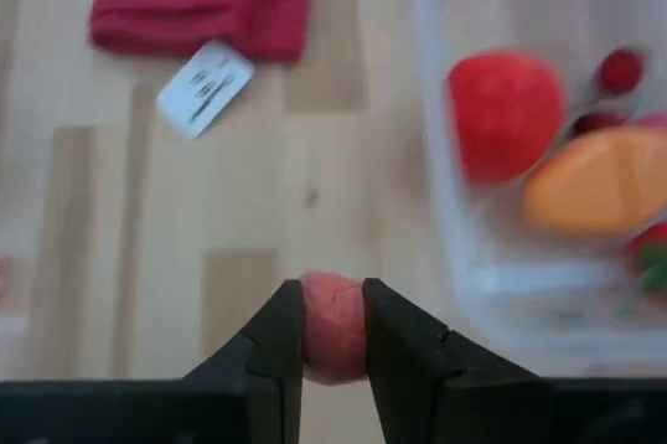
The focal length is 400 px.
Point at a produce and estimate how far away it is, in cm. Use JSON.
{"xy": [615, 177], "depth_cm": 16.6}
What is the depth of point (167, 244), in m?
0.21
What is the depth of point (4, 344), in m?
0.20
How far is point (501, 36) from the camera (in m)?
0.23
